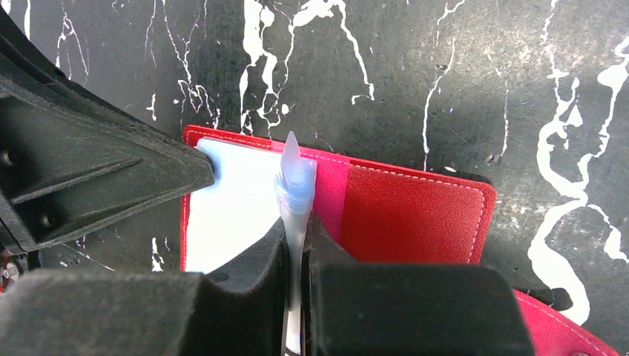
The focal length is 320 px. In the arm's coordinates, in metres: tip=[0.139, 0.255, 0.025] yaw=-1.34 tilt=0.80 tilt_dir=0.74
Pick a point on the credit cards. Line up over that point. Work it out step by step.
Credit cards: at (230, 208)
Where the gripper would land: (311, 211)
Error right in the picture ≈ -0.047 m
Error up in the picture ≈ -0.001 m
Picture right, in the arm's axes = (cos(yaw), sin(yaw)) = (cos(-1.34), sin(-1.34)) = (0.229, -0.973)
Picture up, in the arm's axes = (-sin(yaw), cos(yaw)) = (0.973, 0.229)
Move = error right × picture right + error up × picture up = -0.047 × (0.229, -0.973) + (-0.001) × (0.973, 0.229) = (-0.012, 0.046) m
Target = tip + move = (0.139, 0.255) + (-0.012, 0.046) = (0.127, 0.301) m
Distance to move = √((-0.012)² + 0.046²) = 0.048 m
Already lined up (within 0.02 m)? 0.048 ≥ 0.02, so no
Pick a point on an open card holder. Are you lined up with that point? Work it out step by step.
Open card holder: at (415, 216)
Where the gripper would land: (311, 211)
Error right in the picture ≈ 0.051 m
Error up in the picture ≈ 0.006 m
Picture right, in the arm's axes = (cos(yaw), sin(yaw)) = (cos(-1.34), sin(-1.34)) = (0.229, -0.973)
Picture up, in the arm's axes = (-sin(yaw), cos(yaw)) = (0.973, 0.229)
Move = error right × picture right + error up × picture up = 0.051 × (0.229, -0.973) + 0.006 × (0.973, 0.229) = (0.018, -0.048) m
Target = tip + move = (0.139, 0.255) + (0.018, -0.048) = (0.157, 0.207) m
Distance to move = √(0.018² + (-0.048)²) = 0.051 m
Lined up (within 0.02 m)? 0.051 ≥ 0.02, so no
